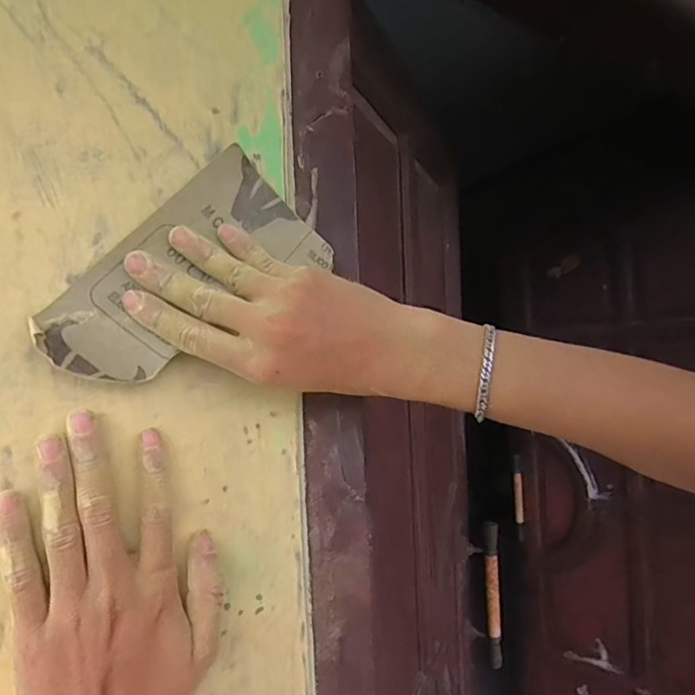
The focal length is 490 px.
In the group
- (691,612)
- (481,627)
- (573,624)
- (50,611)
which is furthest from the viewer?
(573,624)

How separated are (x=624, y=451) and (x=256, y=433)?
222 millimetres

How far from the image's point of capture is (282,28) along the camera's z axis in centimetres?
33.3

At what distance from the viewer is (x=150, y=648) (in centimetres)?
25.5

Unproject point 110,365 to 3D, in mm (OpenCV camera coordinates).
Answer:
(-125, 10, 260)

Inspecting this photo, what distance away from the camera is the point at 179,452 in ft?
0.960

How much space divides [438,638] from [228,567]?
683 millimetres

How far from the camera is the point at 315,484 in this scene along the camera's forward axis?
1.121 feet

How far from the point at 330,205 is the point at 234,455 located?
0.603 ft

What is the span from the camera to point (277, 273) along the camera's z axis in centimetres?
29.0

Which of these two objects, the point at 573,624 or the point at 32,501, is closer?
the point at 32,501

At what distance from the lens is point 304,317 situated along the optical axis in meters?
0.258

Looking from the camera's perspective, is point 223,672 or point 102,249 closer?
point 102,249

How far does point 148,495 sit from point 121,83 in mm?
232

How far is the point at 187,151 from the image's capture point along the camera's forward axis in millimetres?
299

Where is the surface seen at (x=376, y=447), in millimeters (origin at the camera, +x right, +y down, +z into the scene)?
(44, 152, 751)

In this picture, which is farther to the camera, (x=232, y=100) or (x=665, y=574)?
(x=665, y=574)

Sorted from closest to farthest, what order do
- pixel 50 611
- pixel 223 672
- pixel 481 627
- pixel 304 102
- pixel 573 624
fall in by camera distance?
1. pixel 50 611
2. pixel 223 672
3. pixel 304 102
4. pixel 481 627
5. pixel 573 624

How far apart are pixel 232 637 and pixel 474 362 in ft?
0.739

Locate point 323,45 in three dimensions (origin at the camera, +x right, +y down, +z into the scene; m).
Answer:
(-0.017, -0.213, 0.347)

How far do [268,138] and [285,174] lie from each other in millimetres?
25

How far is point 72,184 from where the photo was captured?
267 millimetres

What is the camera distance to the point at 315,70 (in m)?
0.346
